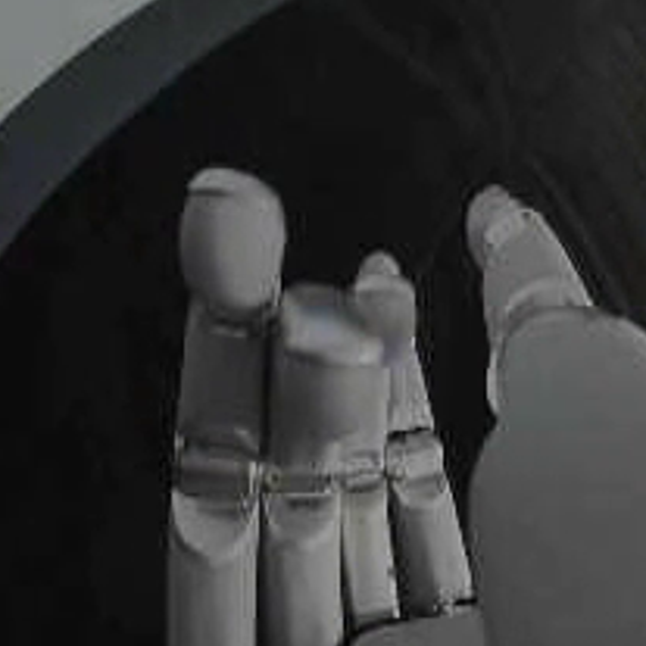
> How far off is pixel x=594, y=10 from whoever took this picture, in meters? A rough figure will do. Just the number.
1.19
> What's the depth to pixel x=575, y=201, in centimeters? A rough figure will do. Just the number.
91
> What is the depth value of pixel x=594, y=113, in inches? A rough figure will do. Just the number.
40
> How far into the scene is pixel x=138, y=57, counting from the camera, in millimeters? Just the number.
245
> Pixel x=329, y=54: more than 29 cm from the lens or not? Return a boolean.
true
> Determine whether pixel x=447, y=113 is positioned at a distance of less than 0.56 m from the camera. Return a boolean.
false
